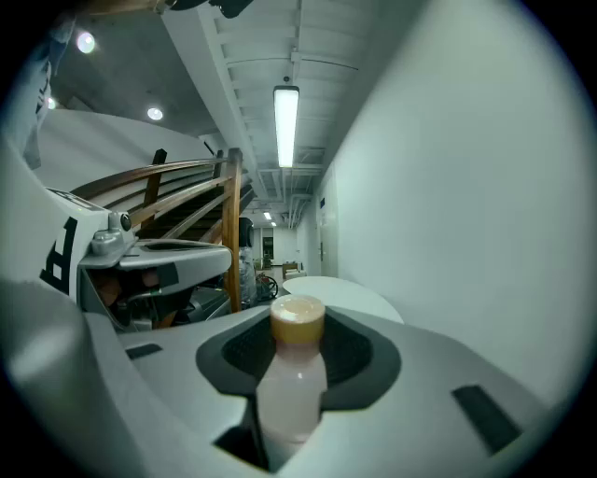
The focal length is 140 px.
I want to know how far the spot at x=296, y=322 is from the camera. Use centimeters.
8 cm
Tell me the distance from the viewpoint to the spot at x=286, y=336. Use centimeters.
8 cm
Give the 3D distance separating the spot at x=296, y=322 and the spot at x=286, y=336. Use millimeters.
14 mm
